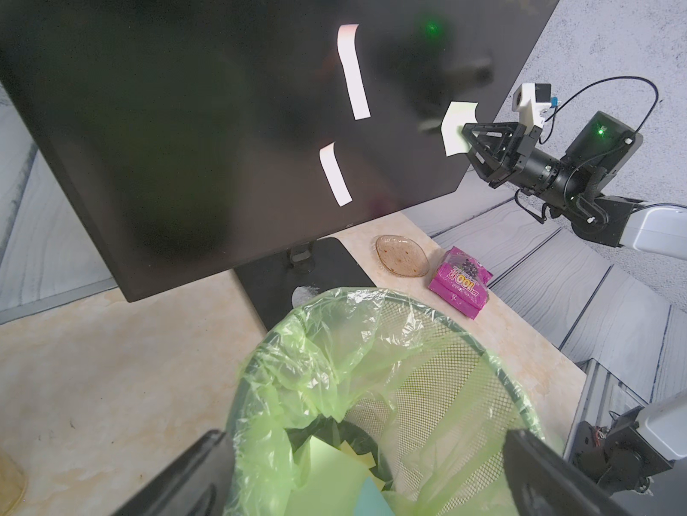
Input: Which is at a greater distance from the camera, the spot at pixel (259, 65) or the spot at pixel (576, 352)?
Output: the spot at pixel (576, 352)
Input: Give an estimate of the distance between the spot at pixel (69, 31) and the spot at pixel (348, 45).
Output: ~19.3 cm
Input: Okay, the spot at pixel (442, 170) versus the spot at pixel (160, 268): which one's closer to the camera?
Output: the spot at pixel (160, 268)
Input: Distance between the spot at pixel (160, 268) and the spot at pixel (442, 170) please
Output: ~43.0 cm
Input: Quick one: the spot at pixel (348, 45) or the spot at pixel (372, 484), which is farther out from the camera?
Output: the spot at pixel (372, 484)
Input: What's the depth of the spot at pixel (69, 31) in this frame?
Output: ~16.8 cm
Input: Compute the norm of the vector from the spot at pixel (372, 484) to the spot at pixel (259, 65).
Output: ~41.2 cm
